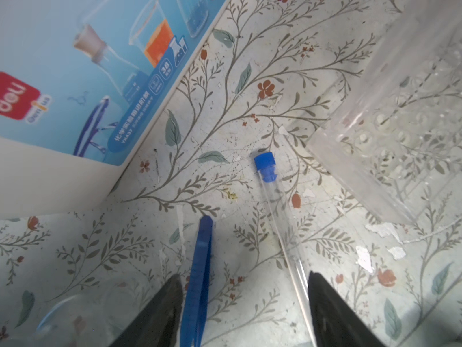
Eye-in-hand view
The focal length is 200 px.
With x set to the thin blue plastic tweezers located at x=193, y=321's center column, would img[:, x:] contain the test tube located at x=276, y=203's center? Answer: yes
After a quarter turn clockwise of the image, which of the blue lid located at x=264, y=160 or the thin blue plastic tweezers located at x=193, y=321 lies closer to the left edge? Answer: the thin blue plastic tweezers
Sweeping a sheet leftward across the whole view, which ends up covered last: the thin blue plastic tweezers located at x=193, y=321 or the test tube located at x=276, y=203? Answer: the thin blue plastic tweezers
